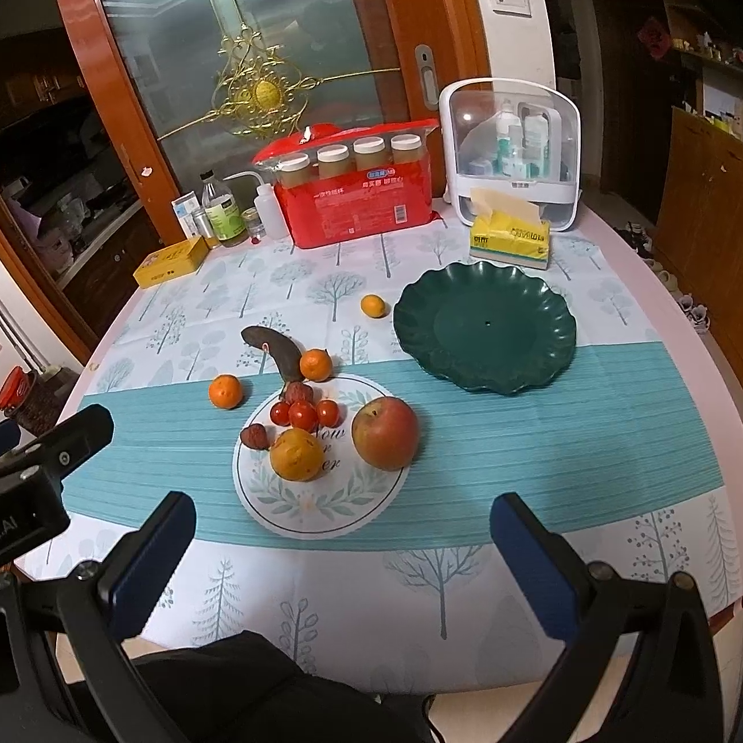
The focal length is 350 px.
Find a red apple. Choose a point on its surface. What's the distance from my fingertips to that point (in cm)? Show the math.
Where the fingertips would meet: pixel (345, 489), depth ~ 12.9 cm
Red apple: pixel (384, 428), depth ~ 31.3 cm
Ahead = object depth - fingertip depth = 31.3 - 12.9 = 18.4 cm
Right of the fingertips ~ 3.7 cm
Down from the fingertips ~ -0.4 cm
Total distance = sqrt(ahead**2 + right**2 + down**2) = sqrt(18.4**2 + 3.7**2 + (-0.4)**2) = 18.8 cm
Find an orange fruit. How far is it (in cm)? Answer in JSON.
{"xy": [225, 392], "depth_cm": 42.0}
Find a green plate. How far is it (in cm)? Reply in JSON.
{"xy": [480, 325], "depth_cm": 42.9}
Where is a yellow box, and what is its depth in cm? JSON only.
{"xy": [184, 257], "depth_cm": 70.1}
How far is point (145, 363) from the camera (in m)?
0.554
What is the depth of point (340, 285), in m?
0.553
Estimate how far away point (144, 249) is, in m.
1.682
